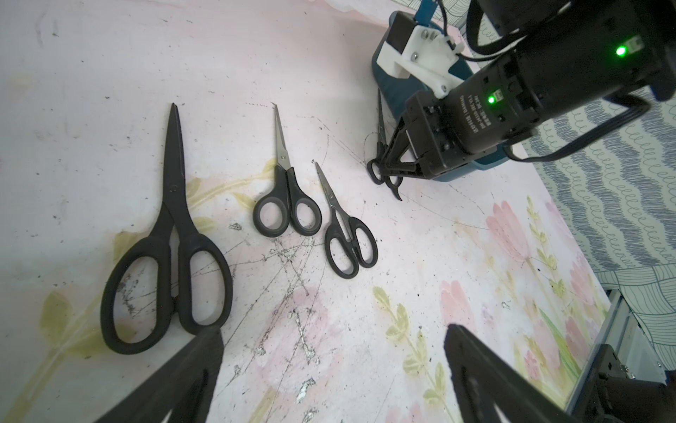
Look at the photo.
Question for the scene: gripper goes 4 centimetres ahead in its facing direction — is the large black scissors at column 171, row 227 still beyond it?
yes
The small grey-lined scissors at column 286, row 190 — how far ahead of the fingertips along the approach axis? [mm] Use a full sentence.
The fingertips would draw level with the small grey-lined scissors at column 286, row 190 after a forward move of 141 millimetres.
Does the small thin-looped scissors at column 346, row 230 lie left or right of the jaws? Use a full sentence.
Measured against the claw, the small thin-looped scissors at column 346, row 230 lies right.
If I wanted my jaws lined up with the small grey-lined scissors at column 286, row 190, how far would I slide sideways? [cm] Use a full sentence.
Centering the tool tip on the small grey-lined scissors at column 286, row 190 calls for a sideways translation of 4.4 centimetres to the left.
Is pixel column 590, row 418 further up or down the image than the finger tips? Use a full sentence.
In the image, pixel column 590, row 418 appears further down.
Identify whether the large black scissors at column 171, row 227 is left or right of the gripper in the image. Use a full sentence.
The lateral correction needed for the large black scissors at column 171, row 227 is to the left.
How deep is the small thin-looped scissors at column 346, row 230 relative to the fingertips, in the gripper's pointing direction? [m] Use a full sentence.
The remaining forward travel before the fingers are even with the small thin-looped scissors at column 346, row 230 is 0.146 metres.
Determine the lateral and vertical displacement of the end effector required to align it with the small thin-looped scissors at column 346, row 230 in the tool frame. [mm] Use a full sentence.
Aligning the claw with the small thin-looped scissors at column 346, row 230 in the gripper's own frame takes 13 millimetres to the right and 44 millimetres down.
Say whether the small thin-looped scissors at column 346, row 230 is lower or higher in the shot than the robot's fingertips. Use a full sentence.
The small thin-looped scissors at column 346, row 230 is higher in the shot.
